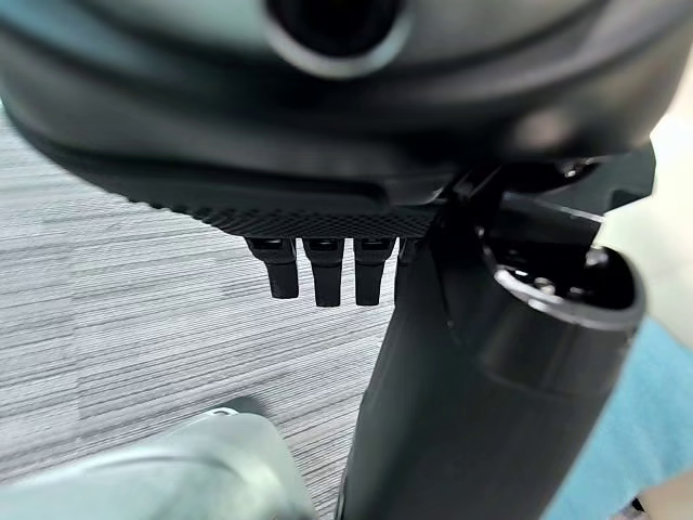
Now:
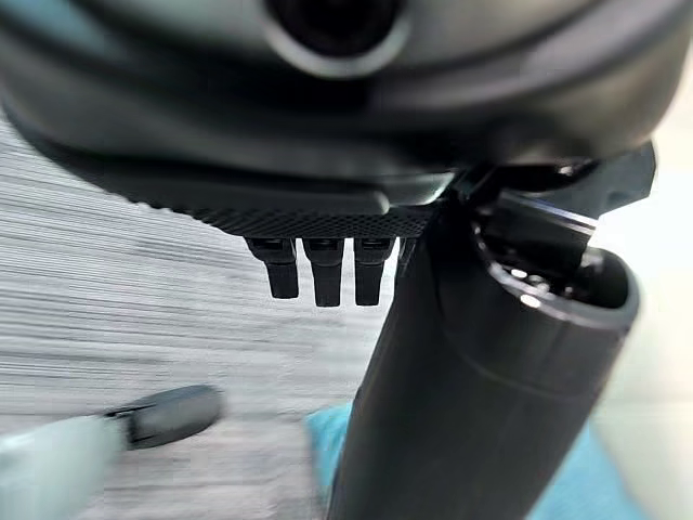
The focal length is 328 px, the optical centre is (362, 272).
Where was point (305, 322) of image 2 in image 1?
hidden
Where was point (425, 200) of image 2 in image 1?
on the gripper
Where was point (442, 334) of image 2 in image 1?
on the gripper
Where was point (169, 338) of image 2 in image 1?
[313, 344]
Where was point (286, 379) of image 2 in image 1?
hidden
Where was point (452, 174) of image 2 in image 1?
on the gripper
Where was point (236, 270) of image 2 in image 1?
hidden
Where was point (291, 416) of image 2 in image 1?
hidden
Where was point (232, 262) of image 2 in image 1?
hidden
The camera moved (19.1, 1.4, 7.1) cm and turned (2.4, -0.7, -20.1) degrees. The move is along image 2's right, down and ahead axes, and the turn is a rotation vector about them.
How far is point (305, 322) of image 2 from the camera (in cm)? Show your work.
Same point in image 1: hidden, so can't triangulate
Depth: about 62.5 cm
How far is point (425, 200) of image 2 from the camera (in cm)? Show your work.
Same point in image 1: it moves with the camera, so can't triangulate
Depth: about 7.0 cm
